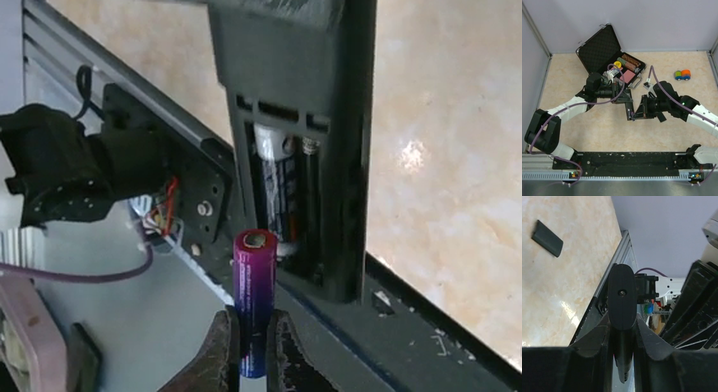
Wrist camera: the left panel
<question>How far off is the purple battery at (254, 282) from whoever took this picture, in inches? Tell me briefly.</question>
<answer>The camera sees the purple battery at (254, 282) at a depth of 5.0 in.</answer>
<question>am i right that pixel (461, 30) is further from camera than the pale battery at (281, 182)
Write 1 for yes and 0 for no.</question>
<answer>1</answer>
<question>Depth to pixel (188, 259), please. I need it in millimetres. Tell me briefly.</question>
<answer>The range from the camera to pixel (188, 259) is 531 mm.</answer>
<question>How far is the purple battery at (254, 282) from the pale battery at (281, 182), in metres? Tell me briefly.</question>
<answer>Between the purple battery at (254, 282) and the pale battery at (281, 182), the distance is 0.028 m.</answer>
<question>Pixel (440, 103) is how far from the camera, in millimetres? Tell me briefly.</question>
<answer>Measured from the camera, pixel (440, 103) is 309 mm away.</answer>
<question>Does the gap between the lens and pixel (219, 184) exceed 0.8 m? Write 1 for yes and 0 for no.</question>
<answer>0</answer>
